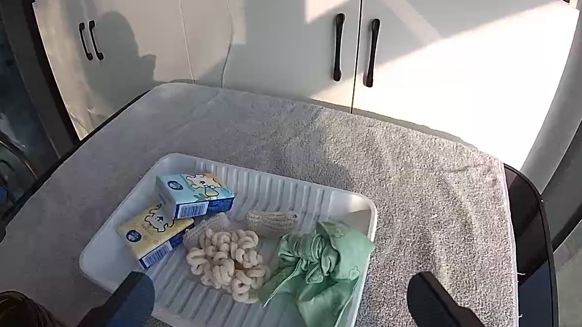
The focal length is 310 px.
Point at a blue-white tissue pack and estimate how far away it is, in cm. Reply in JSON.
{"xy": [196, 195], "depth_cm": 30.9}
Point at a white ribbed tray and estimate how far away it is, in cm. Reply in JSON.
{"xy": [188, 305], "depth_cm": 26.8}
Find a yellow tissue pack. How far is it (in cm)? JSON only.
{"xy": [152, 234], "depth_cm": 29.7}
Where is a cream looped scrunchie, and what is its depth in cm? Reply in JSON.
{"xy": [226, 260], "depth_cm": 26.6}
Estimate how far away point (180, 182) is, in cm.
31.7
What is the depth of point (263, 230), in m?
0.312
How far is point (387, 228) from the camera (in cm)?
32.6
